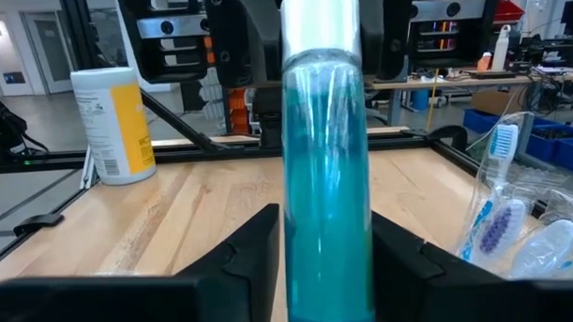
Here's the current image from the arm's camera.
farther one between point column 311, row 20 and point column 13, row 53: point column 13, row 53
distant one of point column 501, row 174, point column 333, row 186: point column 501, row 174
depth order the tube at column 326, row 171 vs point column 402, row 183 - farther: point column 402, row 183
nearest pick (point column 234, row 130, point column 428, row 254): point column 428, row 254
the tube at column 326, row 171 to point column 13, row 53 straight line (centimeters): 603.1
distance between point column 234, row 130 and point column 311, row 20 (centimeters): 270.5
